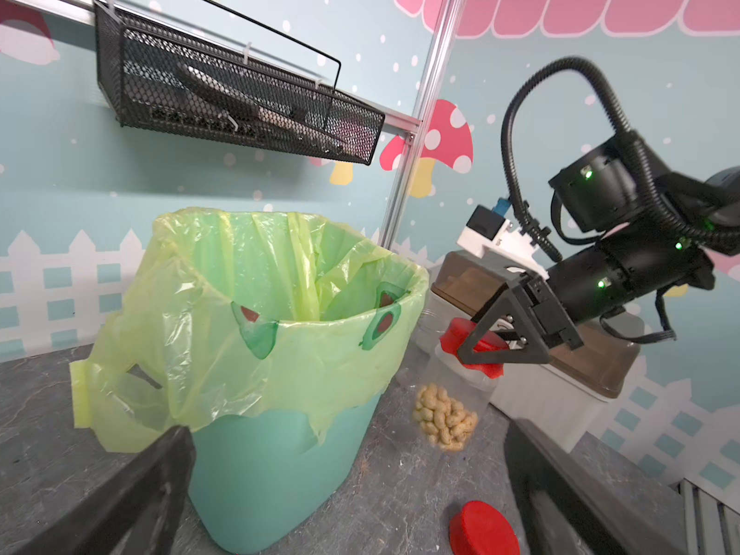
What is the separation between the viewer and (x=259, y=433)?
0.212m

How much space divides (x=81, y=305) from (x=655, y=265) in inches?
27.90

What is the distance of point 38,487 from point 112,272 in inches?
11.26

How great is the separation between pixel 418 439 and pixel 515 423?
1.407 feet

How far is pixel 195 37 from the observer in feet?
1.286

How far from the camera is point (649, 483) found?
1.792ft

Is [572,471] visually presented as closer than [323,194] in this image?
Yes

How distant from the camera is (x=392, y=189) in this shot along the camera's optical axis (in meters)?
0.892

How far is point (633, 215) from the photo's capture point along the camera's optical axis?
273 mm

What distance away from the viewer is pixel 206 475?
25.6 cm

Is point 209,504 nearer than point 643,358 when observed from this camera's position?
Yes

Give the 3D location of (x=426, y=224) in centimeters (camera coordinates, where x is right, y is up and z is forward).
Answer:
(15.3, 14.0, 86.8)

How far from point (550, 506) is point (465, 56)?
2.883ft

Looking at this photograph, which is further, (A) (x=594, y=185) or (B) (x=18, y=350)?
(B) (x=18, y=350)

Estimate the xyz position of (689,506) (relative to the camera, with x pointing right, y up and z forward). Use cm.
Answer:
(48.9, -33.1, 52.6)

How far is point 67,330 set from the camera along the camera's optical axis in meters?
0.448

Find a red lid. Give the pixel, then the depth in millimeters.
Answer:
(481,529), 357 millimeters

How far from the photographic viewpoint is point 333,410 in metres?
0.241
